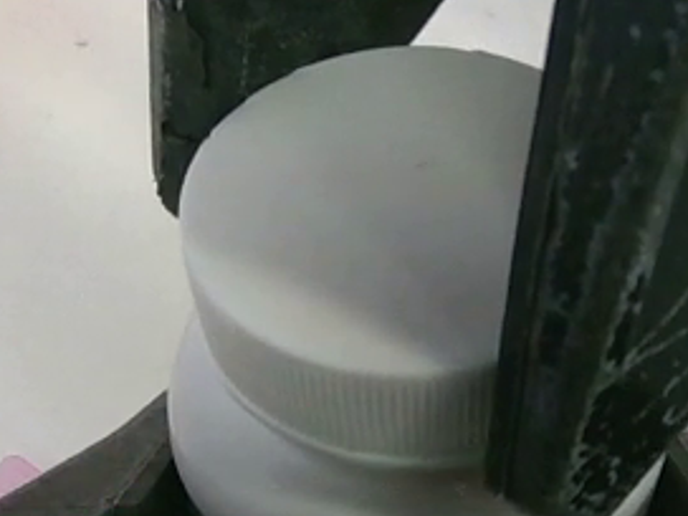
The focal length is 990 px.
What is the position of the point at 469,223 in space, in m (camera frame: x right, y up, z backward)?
(0.010, 0.003, -0.075)

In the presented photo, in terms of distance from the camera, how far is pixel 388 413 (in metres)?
0.07

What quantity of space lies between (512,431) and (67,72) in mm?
328

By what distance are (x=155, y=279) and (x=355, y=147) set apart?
0.24m

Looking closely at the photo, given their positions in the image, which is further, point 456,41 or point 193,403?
point 456,41

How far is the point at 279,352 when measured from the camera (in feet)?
0.23

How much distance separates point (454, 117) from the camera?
82 mm

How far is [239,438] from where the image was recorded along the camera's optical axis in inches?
3.35

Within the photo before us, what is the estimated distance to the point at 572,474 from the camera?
0.219ft

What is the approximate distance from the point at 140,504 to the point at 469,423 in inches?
1.40

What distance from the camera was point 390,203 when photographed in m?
0.08

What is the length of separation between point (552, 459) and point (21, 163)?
306 mm

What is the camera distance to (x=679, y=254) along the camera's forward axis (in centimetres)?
5.4

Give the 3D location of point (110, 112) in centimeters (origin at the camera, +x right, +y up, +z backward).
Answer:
(-8.1, 5.1, -35.6)

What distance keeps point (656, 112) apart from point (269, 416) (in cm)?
4.2

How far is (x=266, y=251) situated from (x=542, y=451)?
25mm

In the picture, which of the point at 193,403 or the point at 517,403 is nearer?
the point at 517,403

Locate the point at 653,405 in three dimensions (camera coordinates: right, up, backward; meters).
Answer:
(0.021, -0.010, -0.066)

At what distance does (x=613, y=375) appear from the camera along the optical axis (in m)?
0.06

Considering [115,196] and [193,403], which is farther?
[115,196]

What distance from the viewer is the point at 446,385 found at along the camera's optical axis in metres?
0.07

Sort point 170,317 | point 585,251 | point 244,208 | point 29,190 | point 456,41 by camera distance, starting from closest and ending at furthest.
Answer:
point 585,251 → point 244,208 → point 170,317 → point 29,190 → point 456,41

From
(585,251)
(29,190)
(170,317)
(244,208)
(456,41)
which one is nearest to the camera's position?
(585,251)
